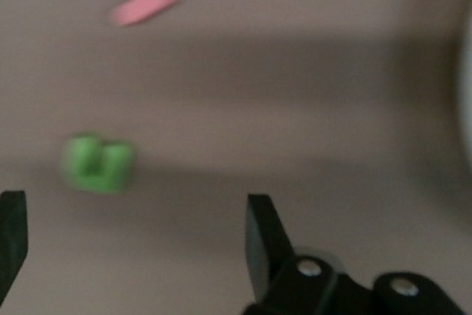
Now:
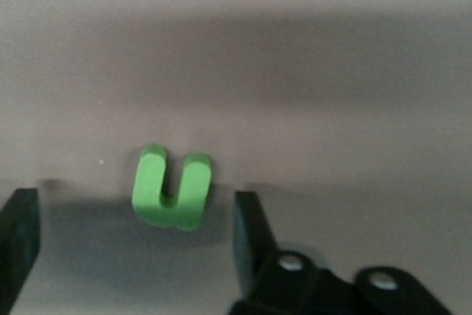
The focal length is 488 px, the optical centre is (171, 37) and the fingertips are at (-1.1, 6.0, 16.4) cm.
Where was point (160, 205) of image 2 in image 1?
[90, 176]
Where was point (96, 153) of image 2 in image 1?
[42, 135]
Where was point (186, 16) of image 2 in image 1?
[111, 42]
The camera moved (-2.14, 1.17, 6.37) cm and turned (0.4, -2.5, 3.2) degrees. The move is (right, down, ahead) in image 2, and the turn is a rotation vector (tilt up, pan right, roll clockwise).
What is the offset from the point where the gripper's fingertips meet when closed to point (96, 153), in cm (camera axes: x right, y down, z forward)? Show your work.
Match in image 1: (42, 135)
Lens distortion: small
Without the rotation = (42, 135) rotated by (-0.4, 2.5, -3.2) degrees = (70, 144)
Shift in x = 70 − 96 = -26 px
Pixels from centre = 70 − 171 = -101 px
Depth = (focal length × move right − pixels from centre × move ahead) ÷ shift = (488 × (-2.14) − (-101) × 6.37) ÷ (-26) = (-1044.32 − (-643.37)) ÷ (-26) = -400.95 ÷ (-26) = 15.4 cm
Right of the camera = (x − centre x) × depth ÷ focal length = (96 − 171) × 15.4 ÷ 488 = -2.4 cm
Down from the camera = (y − centre y) × depth ÷ focal length = (153 − 37) × 15.4 ÷ 488 = 3.7 cm
Offset = (right, down, depth) − fingertips = (-2.4, 3.7, 15.4) − (-1.1, 6.0, 16.4) = (-1.3, -2.3, -1.0) cm
Would the fingertips close on that exact spot? no
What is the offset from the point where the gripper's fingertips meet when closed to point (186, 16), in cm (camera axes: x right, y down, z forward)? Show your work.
Match in image 1: (111, 42)
Lens distortion: small
Without the rotation = (111, 42) rotated by (-0.4, 2.5, -3.2) degrees = (133, 48)
Shift in x = 133 − 186 = -53 px
Pixels from centre = 133 − 171 = -38 px
Depth = (focal length × move right − pixels from centre × move ahead) ÷ shift = (488 × (-2.14) − (-38) × 6.37) ÷ (-53) = (-1044.32 − (-242.06)) ÷ (-53) = -802.26 ÷ (-53) = 15.1 cm
Right of the camera = (x − centre x) × depth ÷ focal length = (186 − 171) × 15.1 ÷ 488 = 0.5 cm
Down from the camera = (y − centre y) × depth ÷ focal length = (16 − 37) × 15.1 ÷ 488 = -0.6 cm
Offset = (right, down, depth) − fingertips = (0.5, -0.6, 15.1) − (-1.1, 6.0, 16.4) = (1.6, -6.6, -1.3) cm
Would the fingertips close on that exact spot? no
